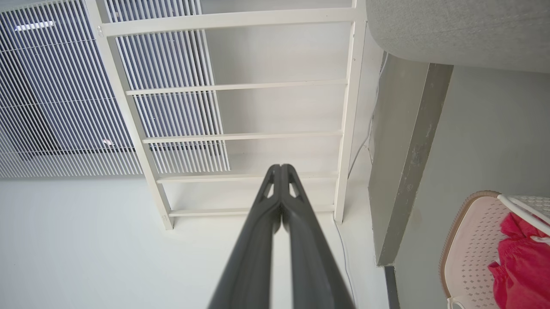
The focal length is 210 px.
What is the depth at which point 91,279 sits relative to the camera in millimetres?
954

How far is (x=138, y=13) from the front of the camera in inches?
27.81

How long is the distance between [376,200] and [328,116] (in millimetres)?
452

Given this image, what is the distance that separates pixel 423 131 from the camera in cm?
65.0

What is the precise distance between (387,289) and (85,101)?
162.0 centimetres

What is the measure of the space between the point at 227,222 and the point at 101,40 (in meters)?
0.879

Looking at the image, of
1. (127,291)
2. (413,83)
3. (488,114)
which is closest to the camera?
(488,114)

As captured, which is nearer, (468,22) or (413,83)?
(468,22)

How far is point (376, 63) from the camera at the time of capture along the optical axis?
0.895 meters

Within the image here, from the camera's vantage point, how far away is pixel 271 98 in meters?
1.003

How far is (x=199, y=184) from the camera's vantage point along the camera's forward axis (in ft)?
3.541

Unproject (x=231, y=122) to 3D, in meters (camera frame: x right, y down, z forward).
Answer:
(-0.224, -0.152, 1.063)

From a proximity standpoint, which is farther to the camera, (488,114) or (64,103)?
(64,103)

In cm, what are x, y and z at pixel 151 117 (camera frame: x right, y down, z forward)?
(-52.2, -14.3, 86.4)

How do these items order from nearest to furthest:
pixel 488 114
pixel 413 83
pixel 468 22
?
pixel 468 22 < pixel 488 114 < pixel 413 83

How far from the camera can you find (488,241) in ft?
1.351

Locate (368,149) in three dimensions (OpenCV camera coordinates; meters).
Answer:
(0.480, -0.011, 1.089)

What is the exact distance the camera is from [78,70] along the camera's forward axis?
85.6 cm

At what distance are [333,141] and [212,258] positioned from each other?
0.815 m

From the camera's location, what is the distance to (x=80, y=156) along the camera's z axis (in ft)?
3.559

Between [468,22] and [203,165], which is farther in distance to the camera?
[203,165]

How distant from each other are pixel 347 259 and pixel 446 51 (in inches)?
37.70

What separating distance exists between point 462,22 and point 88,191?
1.553m
